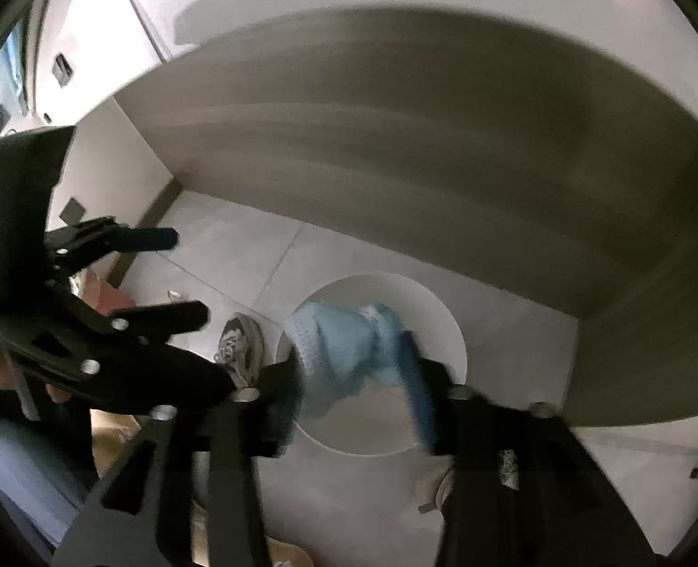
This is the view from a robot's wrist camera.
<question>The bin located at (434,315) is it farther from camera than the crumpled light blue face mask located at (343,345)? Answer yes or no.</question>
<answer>Yes</answer>
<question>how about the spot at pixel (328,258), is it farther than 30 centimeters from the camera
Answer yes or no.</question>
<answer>Yes</answer>
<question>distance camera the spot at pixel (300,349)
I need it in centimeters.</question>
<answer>10.7 centimeters</answer>
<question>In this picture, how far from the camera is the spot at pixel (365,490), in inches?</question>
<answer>18.4 inches</answer>
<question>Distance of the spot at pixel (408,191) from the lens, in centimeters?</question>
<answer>46.2 centimeters</answer>
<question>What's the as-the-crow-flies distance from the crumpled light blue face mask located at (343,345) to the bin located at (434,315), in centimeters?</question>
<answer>28.4 centimeters</answer>
